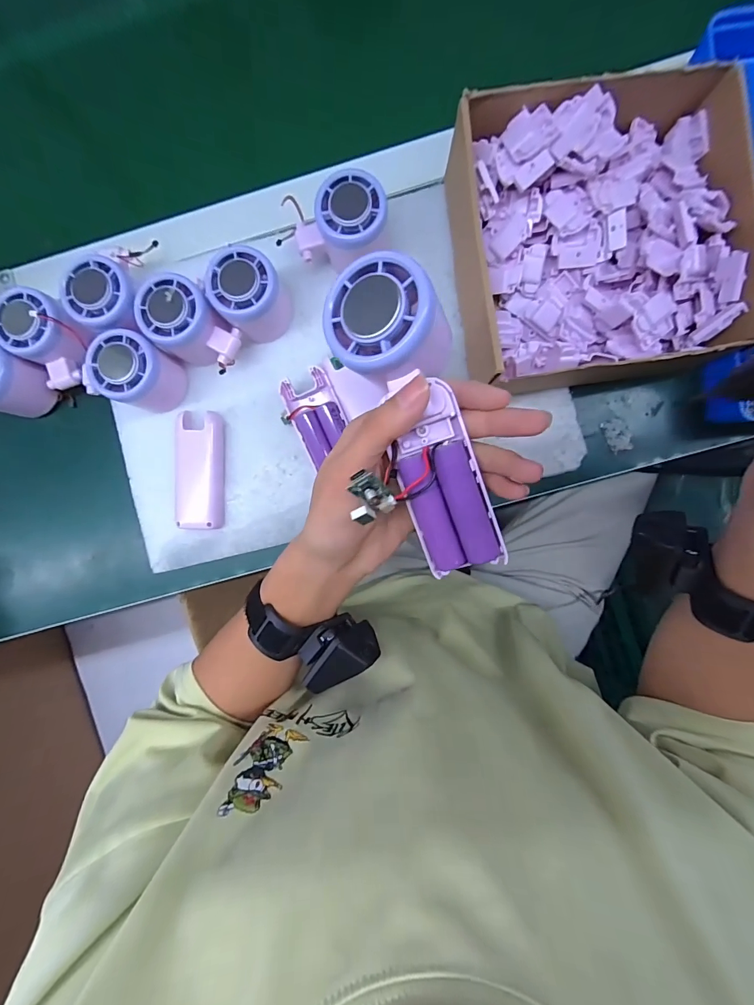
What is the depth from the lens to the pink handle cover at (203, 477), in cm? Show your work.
Opposite edges: (199, 414), (199, 529)
Real size across the line of sight ≈ 10.5 cm
Size in pixels = 529 − 414 = 115 px
Focal length ≈ 390 px
Depth = focal length × real size / size in pixels = 390 × 10.5 / 115 = 35.6 cm
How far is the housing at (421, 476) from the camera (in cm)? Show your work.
Opposite edges: (428, 377), (490, 564)
Real size across the line of sight ≈ 10.5 cm
Size in pixels = √((490 − 428)² + (564 − 377)²) = 197 px
Depth = focal length × real size / size in pixels = 390 × 10.5 / 197 = 20.8 cm
